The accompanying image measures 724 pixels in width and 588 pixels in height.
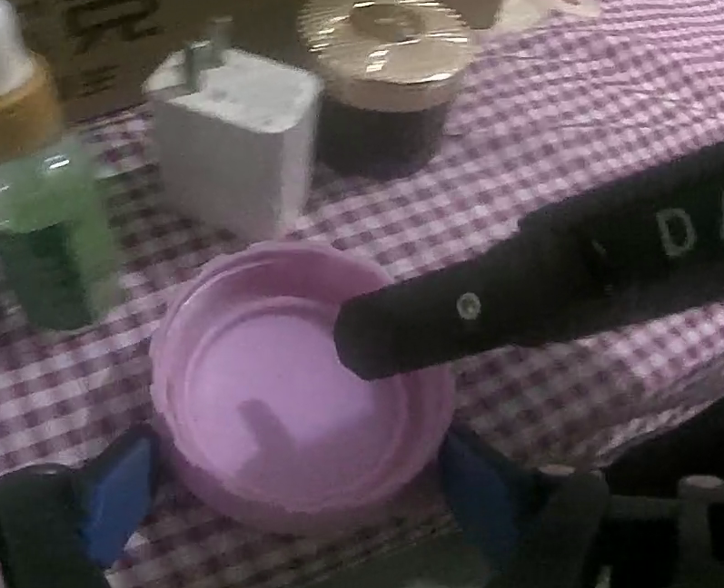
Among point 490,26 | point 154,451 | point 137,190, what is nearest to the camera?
point 154,451

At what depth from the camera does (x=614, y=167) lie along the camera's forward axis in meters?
0.263

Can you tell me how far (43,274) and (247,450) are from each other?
0.072m

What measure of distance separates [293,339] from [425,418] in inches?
1.64

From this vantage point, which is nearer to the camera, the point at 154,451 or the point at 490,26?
the point at 154,451

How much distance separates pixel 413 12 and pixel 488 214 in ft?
0.251

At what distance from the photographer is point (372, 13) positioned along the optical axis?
0.224 m

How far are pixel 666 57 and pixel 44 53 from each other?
291 millimetres

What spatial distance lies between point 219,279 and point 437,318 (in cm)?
6.3

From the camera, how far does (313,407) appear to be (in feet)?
0.544

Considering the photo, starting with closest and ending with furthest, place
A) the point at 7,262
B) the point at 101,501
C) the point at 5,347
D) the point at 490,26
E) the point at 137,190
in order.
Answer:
the point at 101,501, the point at 7,262, the point at 5,347, the point at 137,190, the point at 490,26

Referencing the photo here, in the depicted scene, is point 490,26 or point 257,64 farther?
point 490,26

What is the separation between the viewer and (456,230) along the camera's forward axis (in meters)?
0.231

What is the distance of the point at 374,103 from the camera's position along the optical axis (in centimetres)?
21.2

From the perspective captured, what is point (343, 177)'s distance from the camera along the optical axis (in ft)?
0.780

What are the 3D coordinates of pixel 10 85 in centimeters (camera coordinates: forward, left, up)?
(12.8, 7.5, 4.5)

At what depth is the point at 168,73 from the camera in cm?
18.9

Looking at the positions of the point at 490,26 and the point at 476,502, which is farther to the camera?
the point at 490,26

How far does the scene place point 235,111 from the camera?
0.184m

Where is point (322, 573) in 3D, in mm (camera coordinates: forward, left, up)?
(168, 9, -73)

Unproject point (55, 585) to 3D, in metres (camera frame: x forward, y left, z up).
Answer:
(0.069, 0.035, -0.034)

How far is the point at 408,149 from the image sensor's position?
0.231m

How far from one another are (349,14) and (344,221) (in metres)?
0.072
